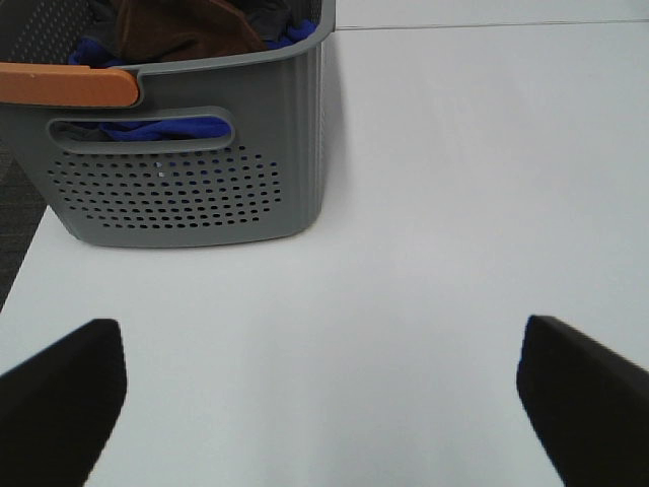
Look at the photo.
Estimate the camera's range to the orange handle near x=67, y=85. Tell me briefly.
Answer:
It's 29.0 cm away.
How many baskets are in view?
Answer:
There is one basket in view.
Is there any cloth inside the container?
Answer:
Yes, there is cloth inside it.
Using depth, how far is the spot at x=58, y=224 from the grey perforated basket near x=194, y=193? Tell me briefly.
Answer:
Straight line: 17.1 cm.
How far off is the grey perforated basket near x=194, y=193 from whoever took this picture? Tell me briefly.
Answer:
Maybe 38.6 cm.
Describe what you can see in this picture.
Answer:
A grey plastic basket with small holes and an orange handle stands at the upper left of a plain white surface. It holds brown, blue and dark grey cloth. The two dark gripper fingers show at the lower left and lower right, and the rest of the surface is empty.
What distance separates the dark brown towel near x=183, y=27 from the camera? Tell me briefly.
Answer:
About 48.2 cm from the camera.
